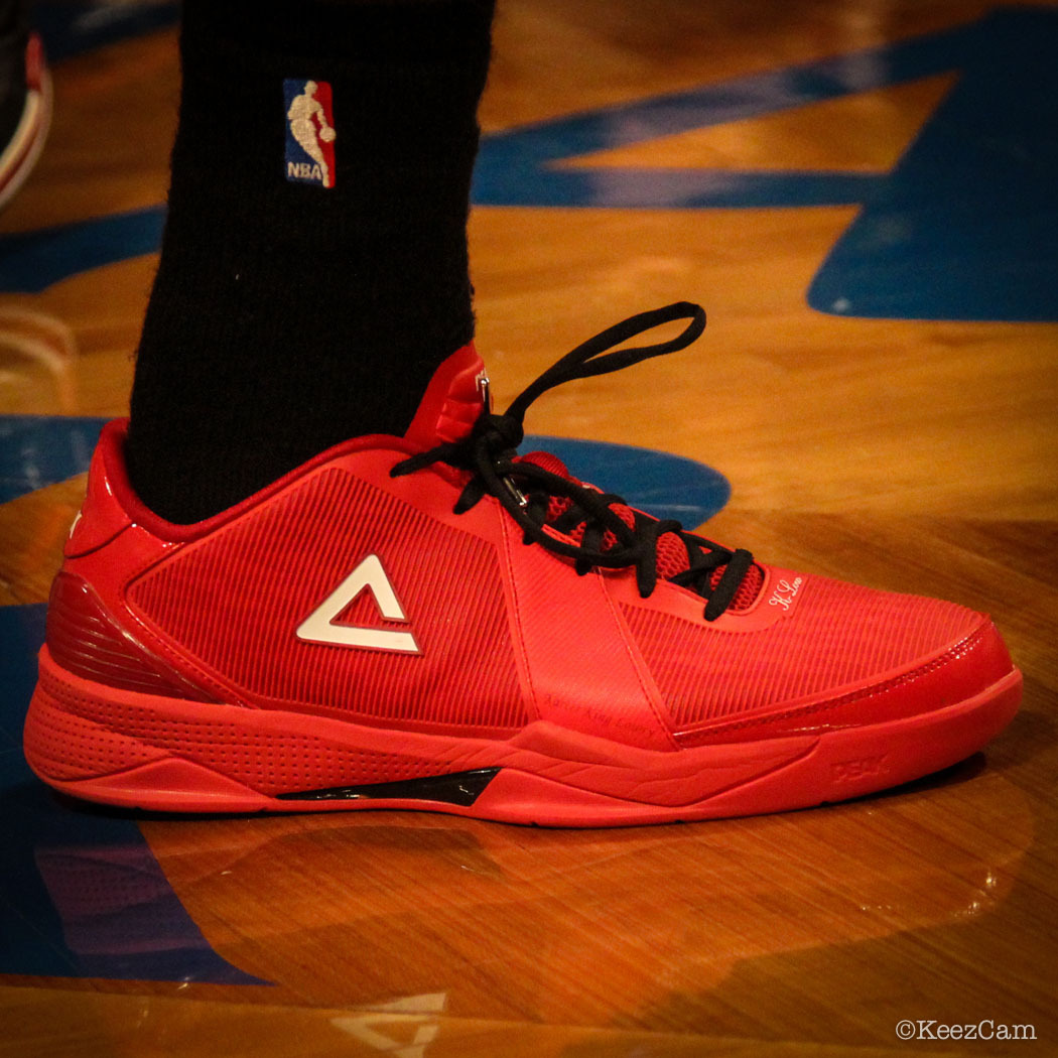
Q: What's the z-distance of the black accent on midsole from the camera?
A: approximately 0.720 metres
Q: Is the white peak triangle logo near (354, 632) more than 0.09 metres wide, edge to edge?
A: no
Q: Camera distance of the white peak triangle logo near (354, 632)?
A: approximately 0.705 metres
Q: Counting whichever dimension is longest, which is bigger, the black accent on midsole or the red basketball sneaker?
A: the red basketball sneaker
